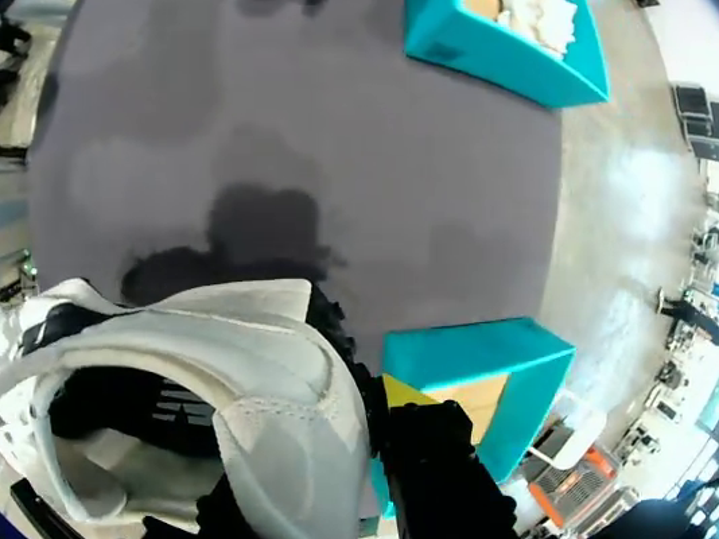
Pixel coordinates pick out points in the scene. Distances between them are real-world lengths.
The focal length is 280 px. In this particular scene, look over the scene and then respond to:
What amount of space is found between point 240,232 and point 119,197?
195 millimetres

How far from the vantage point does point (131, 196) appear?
0.920 ft

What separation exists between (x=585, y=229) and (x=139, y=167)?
2.267m

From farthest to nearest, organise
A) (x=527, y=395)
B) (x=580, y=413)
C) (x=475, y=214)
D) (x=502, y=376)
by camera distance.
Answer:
(x=580, y=413)
(x=502, y=376)
(x=527, y=395)
(x=475, y=214)

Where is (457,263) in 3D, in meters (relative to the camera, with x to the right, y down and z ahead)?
(0.149, -0.009, 0.415)

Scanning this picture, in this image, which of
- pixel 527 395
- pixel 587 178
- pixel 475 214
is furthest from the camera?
pixel 587 178

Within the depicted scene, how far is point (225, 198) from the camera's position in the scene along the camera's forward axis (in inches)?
12.48

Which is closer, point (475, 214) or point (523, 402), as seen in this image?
point (475, 214)

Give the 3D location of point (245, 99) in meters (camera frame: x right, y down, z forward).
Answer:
(-0.140, -0.212, 0.285)

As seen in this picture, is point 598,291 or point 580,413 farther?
point 580,413

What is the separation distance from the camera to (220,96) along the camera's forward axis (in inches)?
10.86

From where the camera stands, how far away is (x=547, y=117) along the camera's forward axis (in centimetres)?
38.0

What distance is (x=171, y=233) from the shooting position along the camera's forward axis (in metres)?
0.310

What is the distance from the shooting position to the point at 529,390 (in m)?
0.449

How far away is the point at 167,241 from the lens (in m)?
0.312

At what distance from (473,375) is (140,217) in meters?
0.473

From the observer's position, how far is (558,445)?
82.25 inches

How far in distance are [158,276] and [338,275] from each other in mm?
256

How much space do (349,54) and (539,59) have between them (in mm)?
246

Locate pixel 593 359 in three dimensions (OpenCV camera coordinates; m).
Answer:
(2.421, 0.918, 2.086)

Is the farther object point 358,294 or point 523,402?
point 523,402

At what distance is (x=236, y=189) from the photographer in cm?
31.7

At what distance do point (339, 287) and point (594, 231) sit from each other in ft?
7.059
